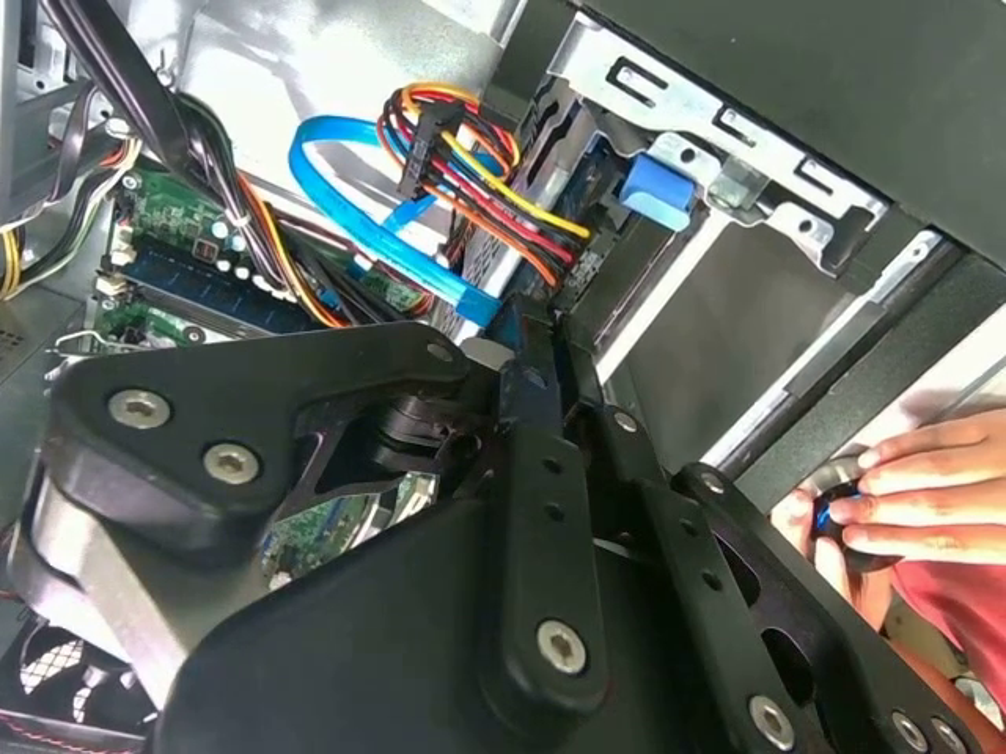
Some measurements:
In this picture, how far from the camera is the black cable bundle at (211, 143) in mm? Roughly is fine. about 220 mm
